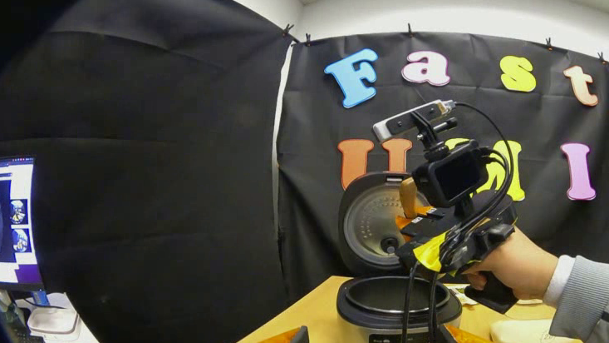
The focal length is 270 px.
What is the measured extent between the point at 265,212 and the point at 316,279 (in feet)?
1.25

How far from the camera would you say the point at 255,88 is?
42.93 inches

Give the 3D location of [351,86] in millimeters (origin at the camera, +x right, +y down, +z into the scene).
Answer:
(187, -443, 1154)

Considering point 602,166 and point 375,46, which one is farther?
point 375,46

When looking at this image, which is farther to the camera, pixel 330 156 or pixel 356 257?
pixel 330 156

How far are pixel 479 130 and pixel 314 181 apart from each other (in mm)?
726

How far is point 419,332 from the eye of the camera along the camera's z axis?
281 millimetres

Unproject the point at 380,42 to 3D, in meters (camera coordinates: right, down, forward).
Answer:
(0.315, -0.741, 1.144)

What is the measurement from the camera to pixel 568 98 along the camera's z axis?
688 mm

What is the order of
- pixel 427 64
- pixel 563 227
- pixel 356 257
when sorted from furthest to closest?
pixel 427 64 > pixel 563 227 > pixel 356 257

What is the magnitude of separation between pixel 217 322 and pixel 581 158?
1637 millimetres

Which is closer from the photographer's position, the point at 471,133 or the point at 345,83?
the point at 471,133

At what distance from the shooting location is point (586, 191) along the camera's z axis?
0.59m

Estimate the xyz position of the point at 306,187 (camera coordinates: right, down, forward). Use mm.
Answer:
(6, 76, 1107)

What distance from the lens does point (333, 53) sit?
123.0 centimetres

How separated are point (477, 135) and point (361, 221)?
739mm

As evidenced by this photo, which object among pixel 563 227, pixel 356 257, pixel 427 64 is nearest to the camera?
pixel 356 257

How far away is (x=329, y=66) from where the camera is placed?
1.22 m

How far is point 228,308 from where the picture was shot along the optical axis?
2.872 feet

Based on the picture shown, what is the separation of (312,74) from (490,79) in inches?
32.31

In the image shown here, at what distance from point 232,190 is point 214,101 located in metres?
0.38

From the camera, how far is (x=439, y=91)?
98.7cm

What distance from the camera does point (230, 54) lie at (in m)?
0.98
